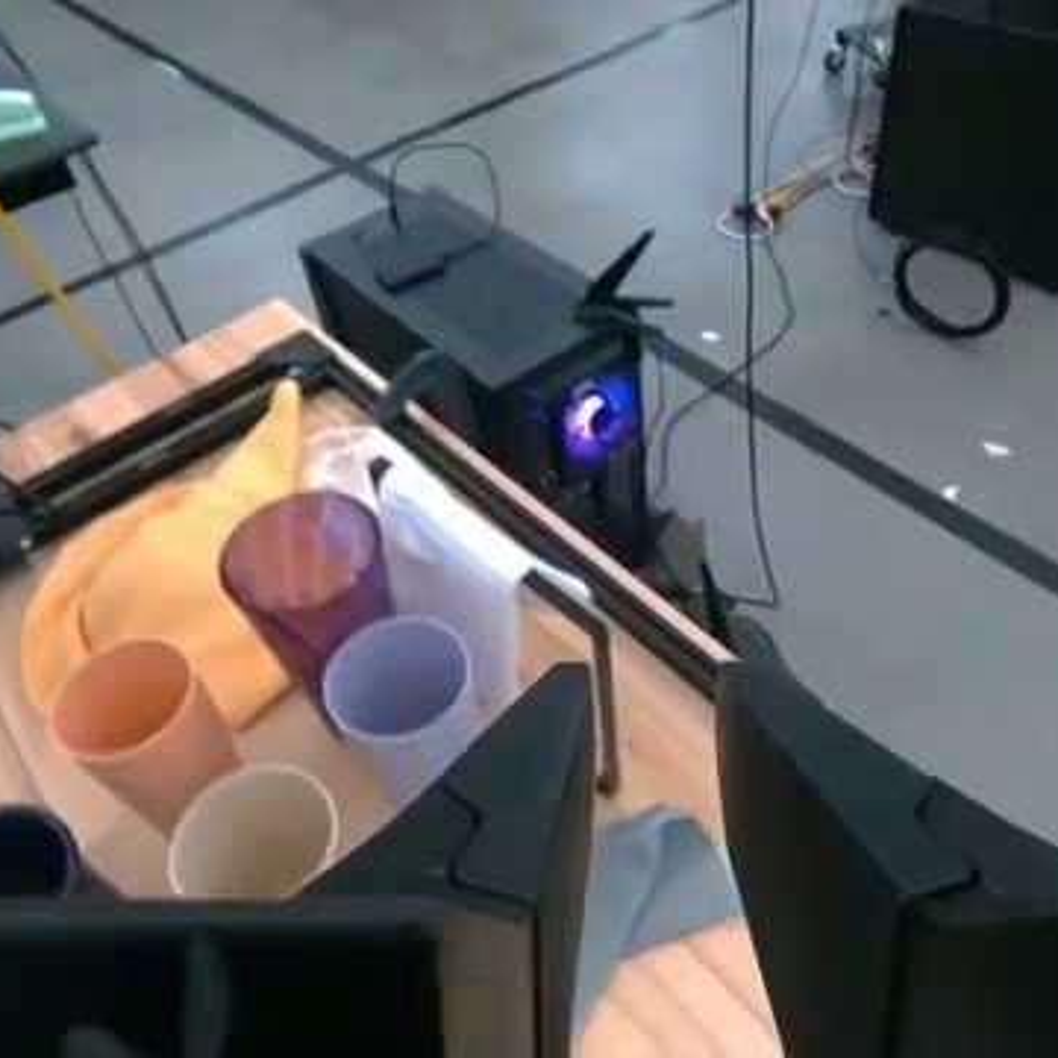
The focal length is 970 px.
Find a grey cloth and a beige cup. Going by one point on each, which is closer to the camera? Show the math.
Grey cloth: pixel (659, 886), depth ≈ 58.0 cm
Beige cup: pixel (254, 836), depth ≈ 51.5 cm
Comparison: 51.5 < 58.0
Closer to the camera: beige cup
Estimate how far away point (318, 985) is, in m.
0.037
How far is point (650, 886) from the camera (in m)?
0.578
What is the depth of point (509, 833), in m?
0.068
